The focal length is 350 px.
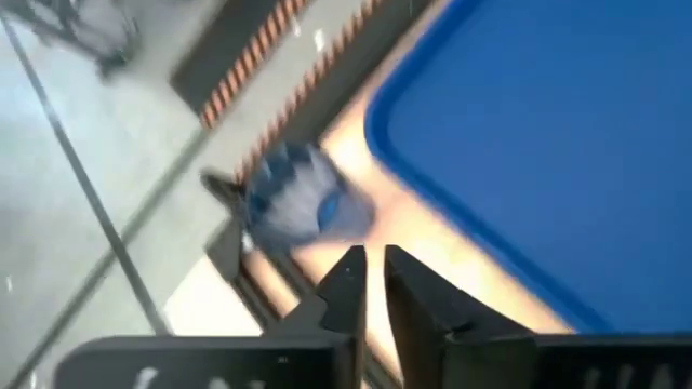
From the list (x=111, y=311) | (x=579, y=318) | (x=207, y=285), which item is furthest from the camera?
(x=111, y=311)

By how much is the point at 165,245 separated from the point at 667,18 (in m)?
1.827

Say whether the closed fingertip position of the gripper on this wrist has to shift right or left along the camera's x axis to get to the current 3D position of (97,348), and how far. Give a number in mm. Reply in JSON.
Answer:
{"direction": "left", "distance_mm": 36}

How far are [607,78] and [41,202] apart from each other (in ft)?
9.433

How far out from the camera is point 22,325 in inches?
79.29

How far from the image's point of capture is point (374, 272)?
1.165ft

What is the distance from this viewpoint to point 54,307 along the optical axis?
6.306 ft

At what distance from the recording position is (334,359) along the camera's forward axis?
3.6 cm

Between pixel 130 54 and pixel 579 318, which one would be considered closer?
pixel 579 318

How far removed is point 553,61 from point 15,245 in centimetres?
301.7

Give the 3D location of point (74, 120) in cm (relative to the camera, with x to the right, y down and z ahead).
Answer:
(-175.7, -49.7, 221.6)

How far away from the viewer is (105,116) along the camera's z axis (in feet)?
6.839

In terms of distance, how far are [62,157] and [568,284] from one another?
2772 mm

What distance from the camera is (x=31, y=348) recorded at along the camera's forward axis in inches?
76.38

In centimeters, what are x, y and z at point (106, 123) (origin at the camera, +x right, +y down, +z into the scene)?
(-144.2, -44.3, 206.5)

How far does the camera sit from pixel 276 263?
38.8cm

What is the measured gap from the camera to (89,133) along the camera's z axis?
212.2 centimetres

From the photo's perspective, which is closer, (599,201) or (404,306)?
(404,306)

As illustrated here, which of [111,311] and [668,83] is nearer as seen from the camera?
[668,83]

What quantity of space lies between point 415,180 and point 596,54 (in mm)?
193

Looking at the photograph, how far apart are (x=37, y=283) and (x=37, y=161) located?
0.829m

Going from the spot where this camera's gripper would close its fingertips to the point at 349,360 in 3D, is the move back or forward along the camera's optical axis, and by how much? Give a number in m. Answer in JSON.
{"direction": "back", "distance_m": 0.062}

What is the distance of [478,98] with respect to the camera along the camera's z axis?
34.5 cm

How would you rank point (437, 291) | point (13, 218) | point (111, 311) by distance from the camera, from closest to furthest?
1. point (437, 291)
2. point (111, 311)
3. point (13, 218)

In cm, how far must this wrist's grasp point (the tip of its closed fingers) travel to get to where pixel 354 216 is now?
22.3

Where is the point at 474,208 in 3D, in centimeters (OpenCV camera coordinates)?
(11.8, 0.9, 32.9)

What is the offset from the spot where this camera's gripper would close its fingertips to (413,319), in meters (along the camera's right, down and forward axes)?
(0.005, 0.009, -0.030)
